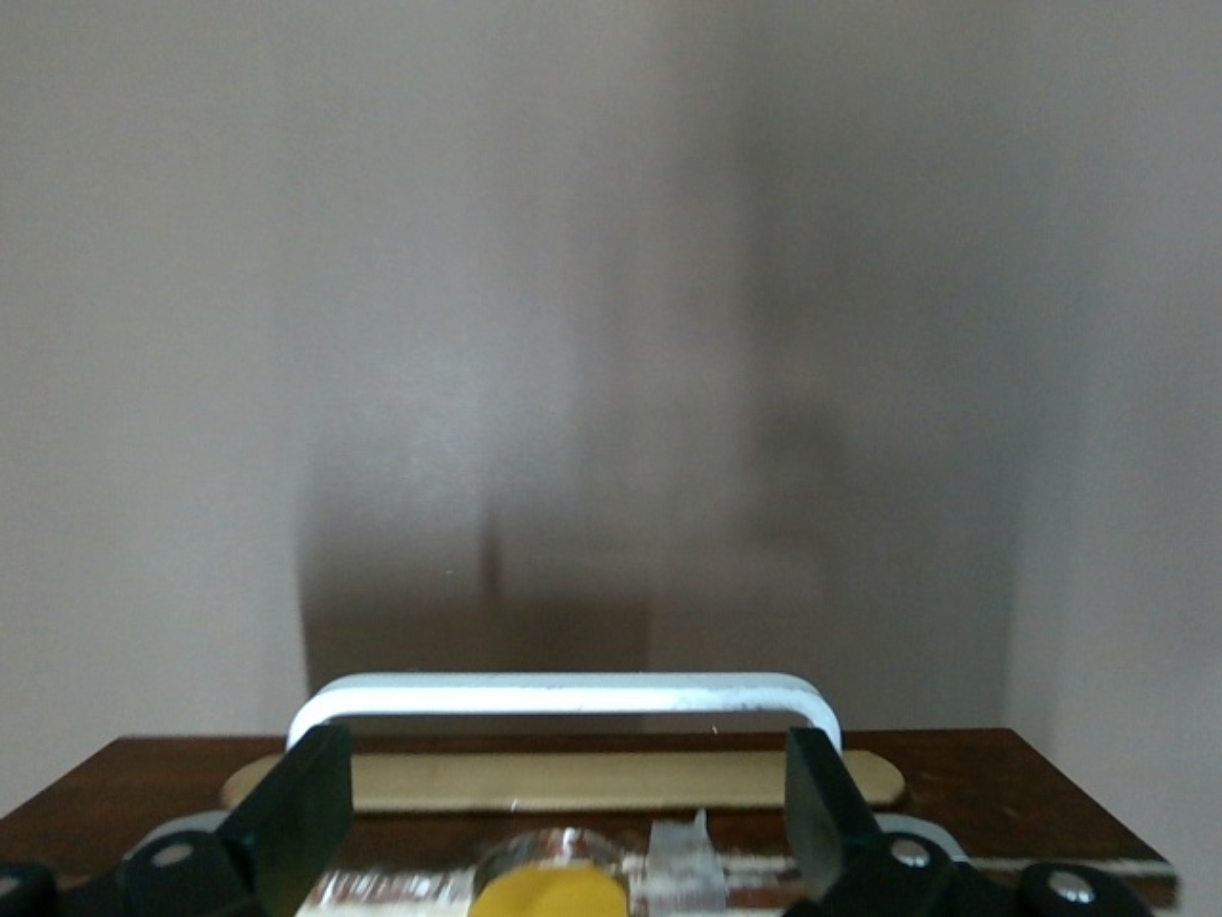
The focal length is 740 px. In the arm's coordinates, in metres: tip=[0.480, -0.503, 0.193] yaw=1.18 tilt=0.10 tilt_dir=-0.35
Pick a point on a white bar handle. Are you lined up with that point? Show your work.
White bar handle: pixel (566, 696)
Going straight down, the gripper lands at: (594, 518)
Gap right in the image ≈ -0.005 m
Gap up in the image ≈ -0.018 m
Image right, in the arm's axes = (cos(yaw), sin(yaw)) = (cos(1.18), sin(1.18)) = (0.381, 0.925)
Image up, in the arm's axes = (-sin(yaw), cos(yaw)) = (-0.925, 0.381)
Move = gap right × image right + gap up × image up = -0.005 × (0.381, 0.925) + (-0.018) × (-0.925, 0.381) = (0.015, -0.011) m
New position = tip + move = (0.480, -0.503) + (0.015, -0.011) = (0.495, -0.514) m
Length of the move = √(0.015² + (-0.011)²) = 0.019 m
Lined up (within 0.02 m)? 0.019 < 0.02, so yes
